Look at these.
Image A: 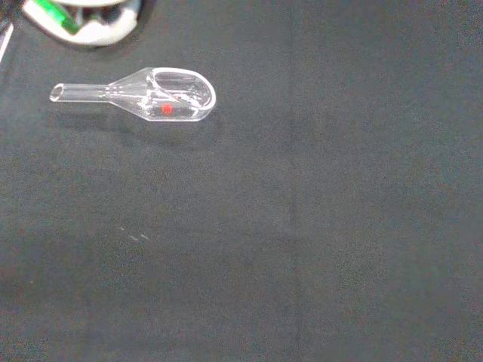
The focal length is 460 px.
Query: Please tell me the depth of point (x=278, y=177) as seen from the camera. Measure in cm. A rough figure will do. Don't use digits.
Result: thirty-three centimetres
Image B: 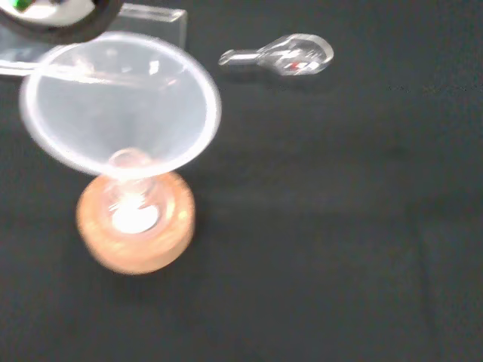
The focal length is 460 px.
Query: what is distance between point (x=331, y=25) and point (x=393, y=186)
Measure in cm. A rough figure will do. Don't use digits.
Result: nineteen centimetres
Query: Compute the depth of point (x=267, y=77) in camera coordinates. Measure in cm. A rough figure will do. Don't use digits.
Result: forty-four centimetres
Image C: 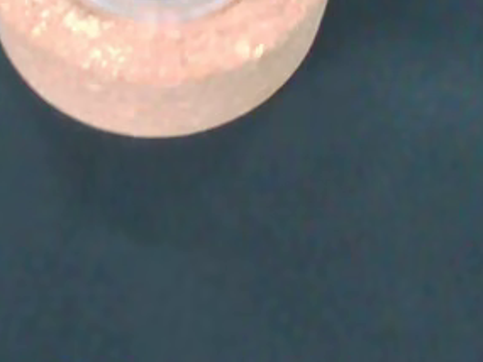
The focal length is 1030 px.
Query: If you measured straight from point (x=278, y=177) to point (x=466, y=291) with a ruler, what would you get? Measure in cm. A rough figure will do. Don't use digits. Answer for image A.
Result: fifteen centimetres
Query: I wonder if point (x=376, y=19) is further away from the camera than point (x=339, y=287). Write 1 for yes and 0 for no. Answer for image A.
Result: 1
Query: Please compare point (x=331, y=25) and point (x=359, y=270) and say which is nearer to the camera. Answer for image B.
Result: point (x=359, y=270)
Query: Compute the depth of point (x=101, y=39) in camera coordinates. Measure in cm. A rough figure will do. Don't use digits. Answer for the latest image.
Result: twenty-one centimetres
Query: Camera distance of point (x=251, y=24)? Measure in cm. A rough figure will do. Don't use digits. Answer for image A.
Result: forty centimetres
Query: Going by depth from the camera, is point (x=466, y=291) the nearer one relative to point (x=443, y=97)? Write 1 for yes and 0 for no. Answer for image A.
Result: 1
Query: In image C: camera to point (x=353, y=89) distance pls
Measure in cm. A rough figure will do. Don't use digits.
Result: twenty-four centimetres
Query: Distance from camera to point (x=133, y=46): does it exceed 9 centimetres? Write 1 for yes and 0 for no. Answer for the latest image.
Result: 1
